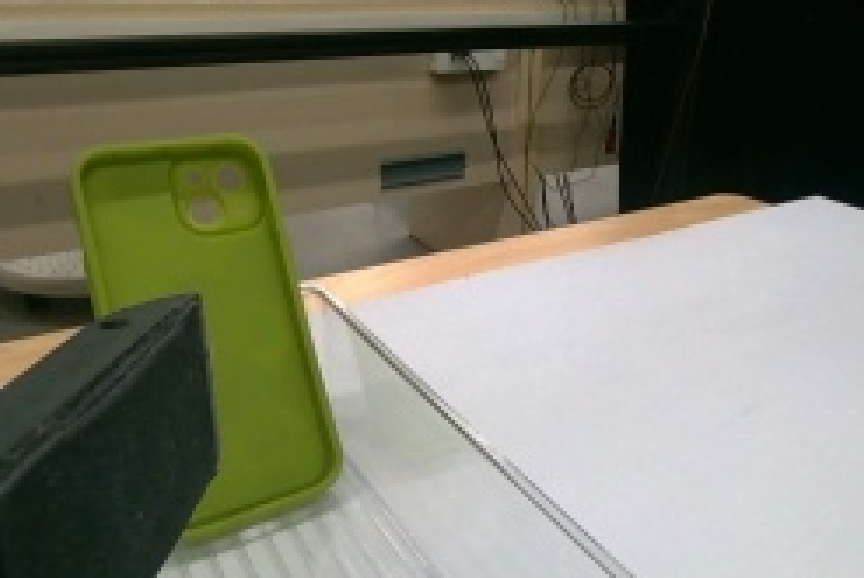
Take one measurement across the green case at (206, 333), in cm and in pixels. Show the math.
Actual span ≈ 15.4 cm
Endpoints: (157, 141), (254, 521)
Span in pixels = √((254 − 157)² + (521 − 141)²) = 392 px
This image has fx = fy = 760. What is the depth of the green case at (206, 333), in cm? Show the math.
Distance = focal length × actual span ÷ span in pixels = 760 × 15.4 ÷ 392 = 29.9 cm
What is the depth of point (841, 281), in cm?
53.9
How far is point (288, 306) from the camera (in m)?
0.316
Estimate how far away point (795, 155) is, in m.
1.507
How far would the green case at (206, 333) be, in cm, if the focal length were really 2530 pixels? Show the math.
Distance = focal length × actual span ÷ span in pixels = 2530 × 15.4 ÷ 392 = 99.4 cm
